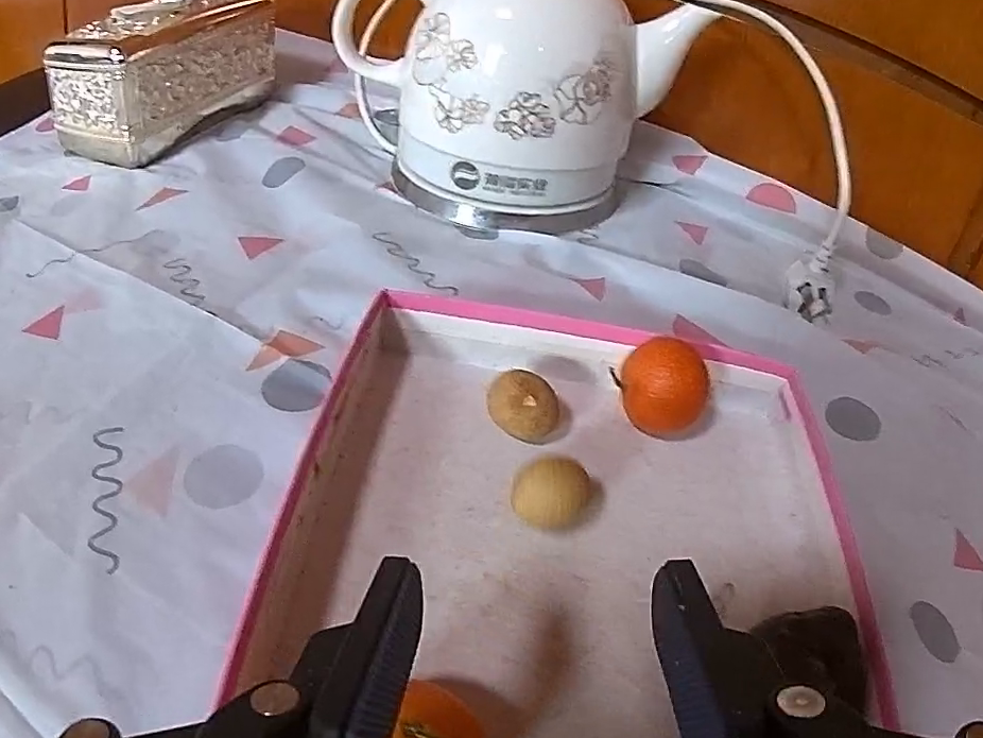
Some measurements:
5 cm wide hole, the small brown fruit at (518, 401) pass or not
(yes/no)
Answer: yes
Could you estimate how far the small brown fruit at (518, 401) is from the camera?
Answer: 0.239 m
